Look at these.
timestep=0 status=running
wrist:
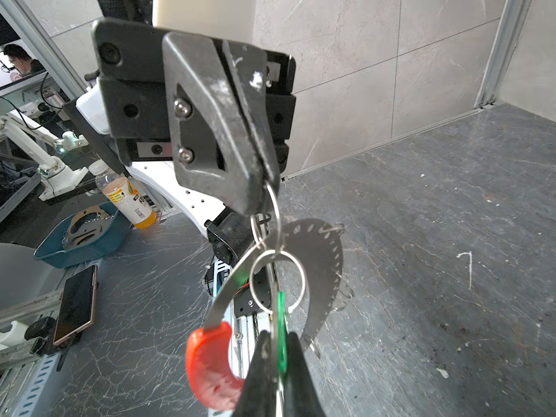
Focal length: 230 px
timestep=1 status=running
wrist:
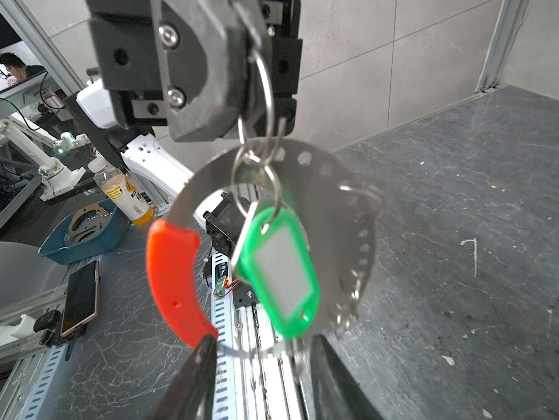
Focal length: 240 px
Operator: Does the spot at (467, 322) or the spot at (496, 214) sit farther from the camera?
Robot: spot at (496, 214)
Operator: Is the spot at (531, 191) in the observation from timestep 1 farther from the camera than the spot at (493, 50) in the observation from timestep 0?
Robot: No.
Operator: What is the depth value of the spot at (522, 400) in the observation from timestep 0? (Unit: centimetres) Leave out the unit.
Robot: 26.8
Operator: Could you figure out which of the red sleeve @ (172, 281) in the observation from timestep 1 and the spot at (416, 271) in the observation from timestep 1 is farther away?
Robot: spot at (416, 271) in the observation from timestep 1
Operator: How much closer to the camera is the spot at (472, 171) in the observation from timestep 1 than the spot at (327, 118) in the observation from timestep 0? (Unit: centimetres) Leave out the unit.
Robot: 16.2
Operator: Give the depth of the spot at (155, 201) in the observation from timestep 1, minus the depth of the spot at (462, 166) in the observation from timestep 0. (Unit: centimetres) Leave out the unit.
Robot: 15.1
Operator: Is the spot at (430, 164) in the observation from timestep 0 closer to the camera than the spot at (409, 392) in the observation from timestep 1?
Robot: No.
